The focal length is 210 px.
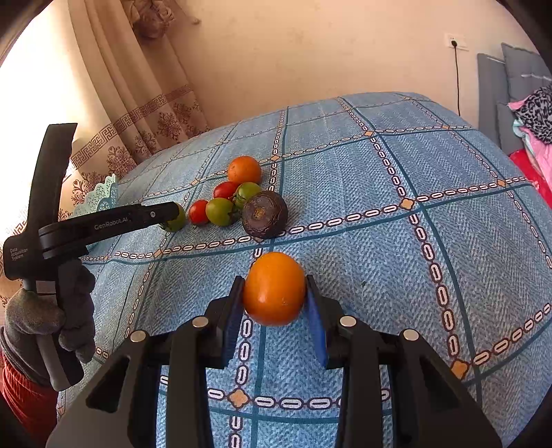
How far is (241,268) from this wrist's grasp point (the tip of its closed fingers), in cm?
4.5

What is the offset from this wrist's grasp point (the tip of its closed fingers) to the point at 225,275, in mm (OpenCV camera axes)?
(-41, 3, 36)

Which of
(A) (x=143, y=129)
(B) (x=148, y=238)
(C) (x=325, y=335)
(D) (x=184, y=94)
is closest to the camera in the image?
(C) (x=325, y=335)

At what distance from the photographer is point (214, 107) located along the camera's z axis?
1008 mm

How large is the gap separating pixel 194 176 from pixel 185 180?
0.057 ft

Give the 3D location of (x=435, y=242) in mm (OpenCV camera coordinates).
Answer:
(112, 11, 116)

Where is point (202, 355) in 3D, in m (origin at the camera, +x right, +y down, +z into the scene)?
(-0.025, 0.044, 0.061)

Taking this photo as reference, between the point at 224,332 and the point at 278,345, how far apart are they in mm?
58

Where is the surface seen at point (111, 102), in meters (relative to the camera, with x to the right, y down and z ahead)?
(-0.543, -0.418, 0.460)

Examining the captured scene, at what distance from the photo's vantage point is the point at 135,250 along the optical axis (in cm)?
23.1

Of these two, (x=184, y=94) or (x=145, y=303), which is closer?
(x=145, y=303)

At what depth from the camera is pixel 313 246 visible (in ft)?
0.518

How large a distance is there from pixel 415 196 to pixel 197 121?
1153 millimetres

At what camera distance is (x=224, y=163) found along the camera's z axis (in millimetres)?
304

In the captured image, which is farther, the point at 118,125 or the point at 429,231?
the point at 118,125

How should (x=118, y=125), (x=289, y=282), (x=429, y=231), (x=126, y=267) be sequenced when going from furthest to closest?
1. (x=118, y=125)
2. (x=126, y=267)
3. (x=429, y=231)
4. (x=289, y=282)

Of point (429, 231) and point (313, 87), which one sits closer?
point (429, 231)

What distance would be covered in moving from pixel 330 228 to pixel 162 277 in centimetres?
16.1

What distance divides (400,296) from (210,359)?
0.108 m

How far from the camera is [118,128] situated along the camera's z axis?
516mm

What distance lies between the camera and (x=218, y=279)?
164mm

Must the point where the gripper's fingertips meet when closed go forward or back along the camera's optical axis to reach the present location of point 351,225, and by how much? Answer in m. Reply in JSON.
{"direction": "forward", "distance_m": 0.028}

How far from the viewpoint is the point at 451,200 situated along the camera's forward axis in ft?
0.428

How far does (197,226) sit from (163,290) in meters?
0.077

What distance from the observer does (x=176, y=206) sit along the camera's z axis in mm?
203

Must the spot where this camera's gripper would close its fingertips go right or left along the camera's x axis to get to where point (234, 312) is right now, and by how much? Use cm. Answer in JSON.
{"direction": "left", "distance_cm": 1.8}

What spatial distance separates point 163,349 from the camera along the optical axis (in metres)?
0.062
